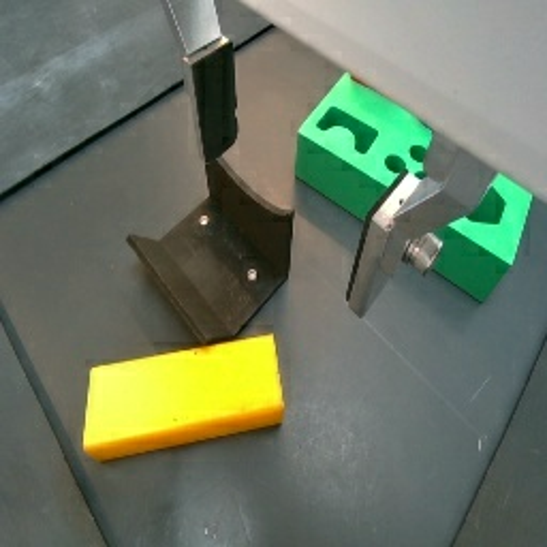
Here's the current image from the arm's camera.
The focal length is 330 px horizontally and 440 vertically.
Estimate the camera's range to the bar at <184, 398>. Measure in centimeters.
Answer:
Around 25.7 centimetres
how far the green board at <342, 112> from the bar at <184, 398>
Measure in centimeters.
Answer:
Around 29.3 centimetres
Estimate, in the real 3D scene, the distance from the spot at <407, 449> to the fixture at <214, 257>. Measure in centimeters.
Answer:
Around 22.1 centimetres
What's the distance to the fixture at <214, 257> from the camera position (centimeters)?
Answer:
Around 34.6 centimetres
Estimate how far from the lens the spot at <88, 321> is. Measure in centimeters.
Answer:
Around 32.1 centimetres
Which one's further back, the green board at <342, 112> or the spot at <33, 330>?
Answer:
The green board at <342, 112>
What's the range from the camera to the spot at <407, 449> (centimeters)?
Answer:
Around 27.2 centimetres
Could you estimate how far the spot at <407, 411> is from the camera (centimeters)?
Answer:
Around 28.6 centimetres
